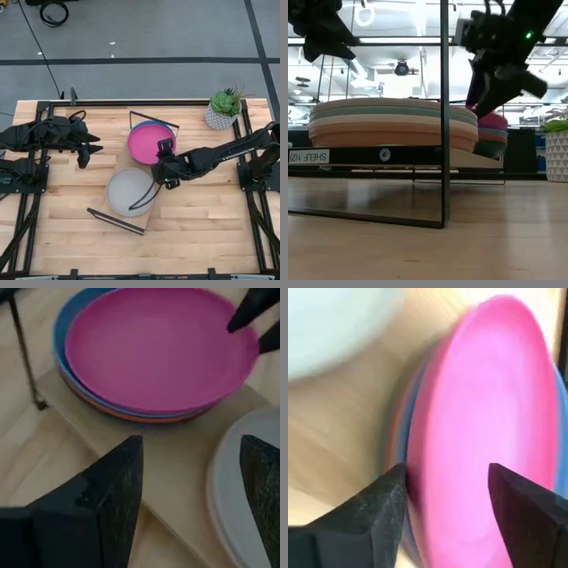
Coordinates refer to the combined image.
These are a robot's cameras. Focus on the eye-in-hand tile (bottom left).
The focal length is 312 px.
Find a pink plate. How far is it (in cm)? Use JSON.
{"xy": [158, 342], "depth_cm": 34.9}
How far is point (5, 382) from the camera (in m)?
0.368
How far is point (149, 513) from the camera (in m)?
0.315
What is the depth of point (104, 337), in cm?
33.6
